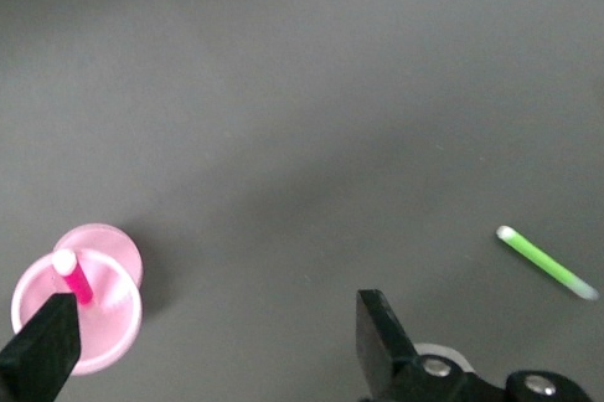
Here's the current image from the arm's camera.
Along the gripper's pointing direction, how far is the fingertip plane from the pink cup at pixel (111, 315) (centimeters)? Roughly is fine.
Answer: Roughly 24 cm.
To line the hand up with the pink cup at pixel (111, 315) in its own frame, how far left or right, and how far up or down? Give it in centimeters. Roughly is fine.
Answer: 11 cm to the left, 11 cm down.
